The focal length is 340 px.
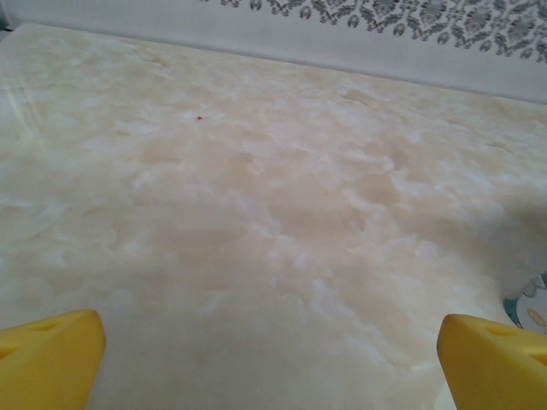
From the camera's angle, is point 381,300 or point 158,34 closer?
point 381,300

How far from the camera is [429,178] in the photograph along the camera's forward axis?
0.956 feet

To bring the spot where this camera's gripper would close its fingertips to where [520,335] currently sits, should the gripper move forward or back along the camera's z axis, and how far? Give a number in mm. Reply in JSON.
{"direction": "back", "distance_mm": 17}

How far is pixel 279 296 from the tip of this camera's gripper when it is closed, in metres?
0.102

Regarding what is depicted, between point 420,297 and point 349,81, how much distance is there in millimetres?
271

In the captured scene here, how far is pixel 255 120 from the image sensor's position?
0.308 m

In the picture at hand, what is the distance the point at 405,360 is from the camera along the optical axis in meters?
0.181

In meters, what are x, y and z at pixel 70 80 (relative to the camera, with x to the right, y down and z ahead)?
(-0.179, -0.116, 0.302)

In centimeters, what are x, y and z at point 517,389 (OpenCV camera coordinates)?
(5.0, 3.6, 6.6)

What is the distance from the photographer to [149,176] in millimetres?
240

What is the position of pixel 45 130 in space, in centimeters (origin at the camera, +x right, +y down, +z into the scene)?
(-17.0, -5.9, 25.4)

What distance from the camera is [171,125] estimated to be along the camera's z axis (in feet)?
0.926

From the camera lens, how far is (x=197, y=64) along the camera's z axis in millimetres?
358

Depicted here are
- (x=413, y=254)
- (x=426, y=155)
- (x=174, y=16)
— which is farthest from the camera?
(x=174, y=16)

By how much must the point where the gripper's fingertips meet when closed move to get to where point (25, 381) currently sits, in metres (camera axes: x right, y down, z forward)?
(-0.049, 0.000, -0.028)

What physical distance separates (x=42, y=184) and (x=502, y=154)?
407 millimetres

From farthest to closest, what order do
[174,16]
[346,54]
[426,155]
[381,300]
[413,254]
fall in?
[346,54]
[174,16]
[426,155]
[413,254]
[381,300]

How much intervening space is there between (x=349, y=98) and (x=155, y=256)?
26.9 centimetres

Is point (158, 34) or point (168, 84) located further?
point (158, 34)

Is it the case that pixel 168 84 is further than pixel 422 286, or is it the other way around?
pixel 168 84

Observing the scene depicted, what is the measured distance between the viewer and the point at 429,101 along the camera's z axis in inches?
15.36

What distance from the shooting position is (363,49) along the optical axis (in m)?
0.429

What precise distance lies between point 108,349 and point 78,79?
0.256 m

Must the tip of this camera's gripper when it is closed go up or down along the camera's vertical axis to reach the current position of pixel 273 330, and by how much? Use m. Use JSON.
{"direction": "down", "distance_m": 0.032}

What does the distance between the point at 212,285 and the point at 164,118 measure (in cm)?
16.5

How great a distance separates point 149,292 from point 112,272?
0.025 meters

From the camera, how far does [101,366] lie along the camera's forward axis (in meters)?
0.155
